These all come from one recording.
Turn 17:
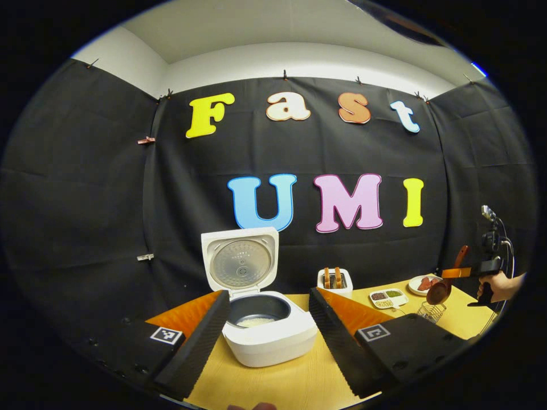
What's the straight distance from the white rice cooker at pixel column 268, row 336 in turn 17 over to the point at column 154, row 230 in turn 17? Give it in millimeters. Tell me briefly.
Around 874 millimeters.
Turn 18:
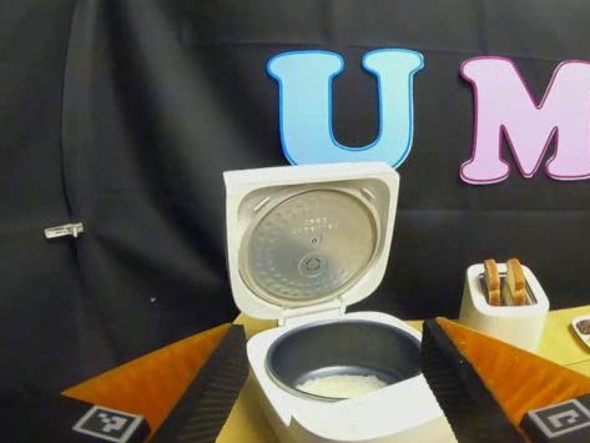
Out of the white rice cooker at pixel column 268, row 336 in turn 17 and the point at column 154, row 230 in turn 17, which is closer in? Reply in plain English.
The white rice cooker at pixel column 268, row 336 in turn 17, I think.
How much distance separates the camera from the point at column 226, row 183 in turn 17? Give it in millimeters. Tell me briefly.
Roughly 893 millimeters from the viewpoint.
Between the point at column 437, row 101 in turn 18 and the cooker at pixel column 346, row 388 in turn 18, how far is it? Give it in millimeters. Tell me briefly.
Straight line: 651 millimeters.
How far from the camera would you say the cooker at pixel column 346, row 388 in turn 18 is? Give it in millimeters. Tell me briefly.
Around 538 millimeters.
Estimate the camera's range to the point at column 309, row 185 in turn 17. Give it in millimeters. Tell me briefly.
861 millimeters.
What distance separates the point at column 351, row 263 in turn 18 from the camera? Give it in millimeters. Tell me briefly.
Around 594 millimeters.
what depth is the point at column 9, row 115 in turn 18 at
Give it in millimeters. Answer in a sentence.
It's about 660 millimeters away.
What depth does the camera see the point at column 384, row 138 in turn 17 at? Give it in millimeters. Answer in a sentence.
It's 813 millimeters away.
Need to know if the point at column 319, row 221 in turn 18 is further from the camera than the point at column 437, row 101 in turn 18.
nope
